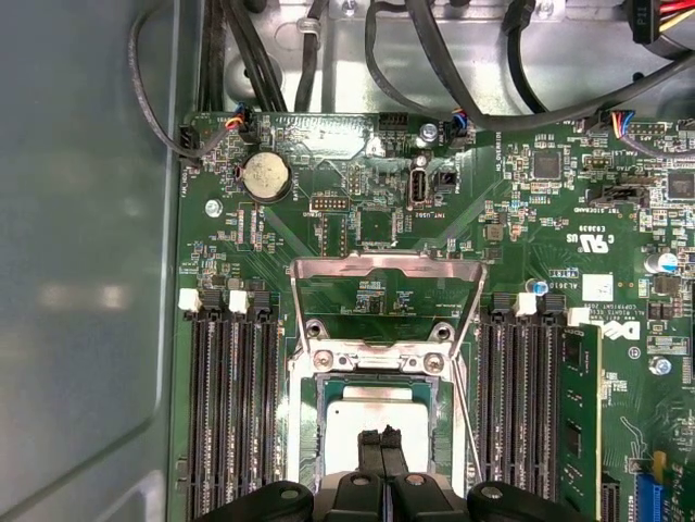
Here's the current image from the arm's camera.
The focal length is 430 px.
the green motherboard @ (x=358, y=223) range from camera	18.9 cm
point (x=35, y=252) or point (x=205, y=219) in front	point (x=35, y=252)
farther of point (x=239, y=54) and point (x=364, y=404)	point (x=239, y=54)
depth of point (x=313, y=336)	18.7 cm
